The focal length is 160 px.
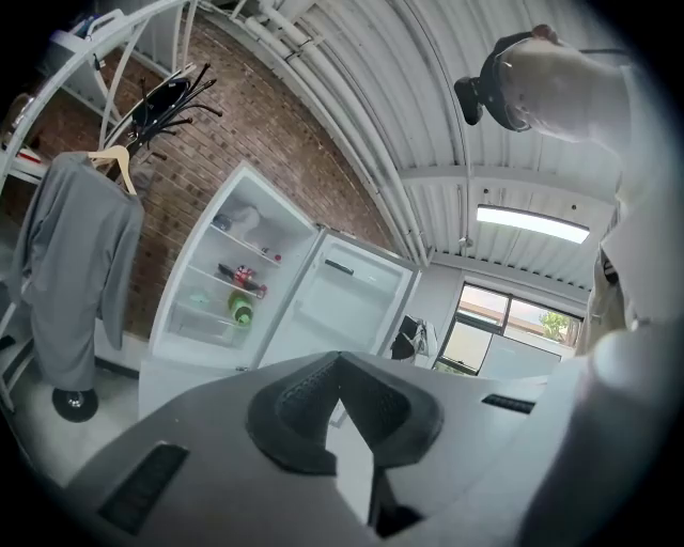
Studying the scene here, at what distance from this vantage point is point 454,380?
0.060m

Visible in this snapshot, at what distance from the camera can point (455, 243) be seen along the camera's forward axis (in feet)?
8.043

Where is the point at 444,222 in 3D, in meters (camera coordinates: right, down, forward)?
(1.616, -0.793, 2.199)

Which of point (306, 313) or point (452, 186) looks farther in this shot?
point (452, 186)

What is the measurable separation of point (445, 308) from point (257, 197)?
308.0 cm

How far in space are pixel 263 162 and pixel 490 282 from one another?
361.6 cm

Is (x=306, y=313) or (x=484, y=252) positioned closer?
(x=306, y=313)

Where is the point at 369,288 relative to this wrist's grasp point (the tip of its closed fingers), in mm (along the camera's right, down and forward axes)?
(115, 12, 563)

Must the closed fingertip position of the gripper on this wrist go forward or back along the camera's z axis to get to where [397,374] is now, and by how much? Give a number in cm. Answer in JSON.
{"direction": "back", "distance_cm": 3.7}

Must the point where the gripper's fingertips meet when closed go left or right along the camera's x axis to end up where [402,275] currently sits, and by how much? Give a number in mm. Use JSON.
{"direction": "right", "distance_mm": 263}

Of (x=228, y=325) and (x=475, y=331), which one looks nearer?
(x=228, y=325)

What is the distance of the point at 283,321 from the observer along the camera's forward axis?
0.670 m

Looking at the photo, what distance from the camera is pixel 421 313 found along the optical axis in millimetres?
2690

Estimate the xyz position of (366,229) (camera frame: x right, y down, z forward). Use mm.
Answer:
(326, -562, 1982)

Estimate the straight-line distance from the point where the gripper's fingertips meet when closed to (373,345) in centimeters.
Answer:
57.1

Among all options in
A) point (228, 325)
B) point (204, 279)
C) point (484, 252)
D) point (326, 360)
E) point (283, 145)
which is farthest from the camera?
point (484, 252)

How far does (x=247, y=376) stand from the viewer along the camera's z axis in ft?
0.227

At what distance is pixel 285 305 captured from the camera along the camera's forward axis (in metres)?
0.701

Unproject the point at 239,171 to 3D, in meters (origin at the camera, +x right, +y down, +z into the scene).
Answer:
(-0.373, -0.381, 0.485)

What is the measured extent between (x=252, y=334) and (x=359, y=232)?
5.179 feet

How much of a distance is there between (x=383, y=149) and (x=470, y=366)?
3.403 metres

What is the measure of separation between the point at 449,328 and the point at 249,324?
9.922 ft

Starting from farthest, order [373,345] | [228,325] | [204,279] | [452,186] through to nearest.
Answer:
1. [452,186]
2. [204,279]
3. [228,325]
4. [373,345]

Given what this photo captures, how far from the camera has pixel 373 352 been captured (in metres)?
0.607

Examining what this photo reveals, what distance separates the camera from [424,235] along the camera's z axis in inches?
103.22

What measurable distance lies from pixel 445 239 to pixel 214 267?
3.173m

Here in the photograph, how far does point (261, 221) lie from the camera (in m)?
0.940
